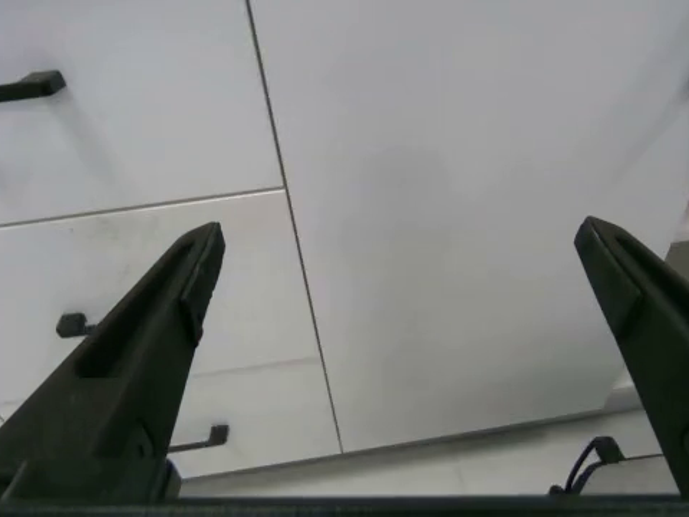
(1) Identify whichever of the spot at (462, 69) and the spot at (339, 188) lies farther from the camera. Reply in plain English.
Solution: When the spot at (462, 69) and the spot at (339, 188) are compared by camera distance, the farther is the spot at (339, 188).
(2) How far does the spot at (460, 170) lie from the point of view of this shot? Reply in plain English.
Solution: The camera is separated from the spot at (460, 170) by 39.2 centimetres.
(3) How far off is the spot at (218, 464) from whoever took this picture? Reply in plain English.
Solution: Relative to the camera, the spot at (218, 464) sits at a depth of 63.1 centimetres.
